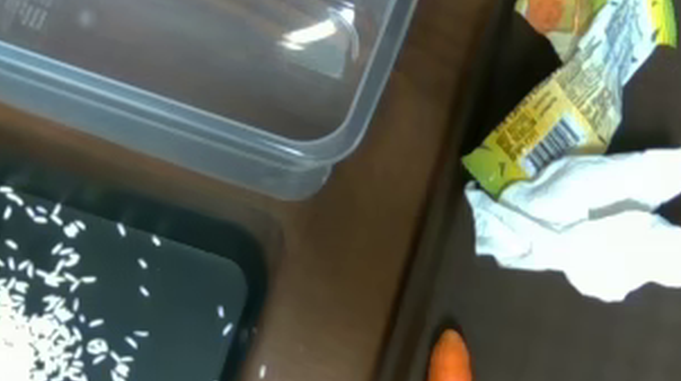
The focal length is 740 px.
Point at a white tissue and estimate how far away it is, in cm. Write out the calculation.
Pixel: (569, 224)
Endpoints: (611, 157), (639, 287)
Size in the image = sqrt((639 - 611)**2 + (287 - 157)**2) = 133 px
True size ~ 5.9 cm
Depth = focal length * true size / size in the image = 740 * 5.9 / 133 = 32.8 cm
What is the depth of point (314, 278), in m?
0.355
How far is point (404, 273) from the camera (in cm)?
35.4
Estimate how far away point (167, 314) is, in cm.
35.2
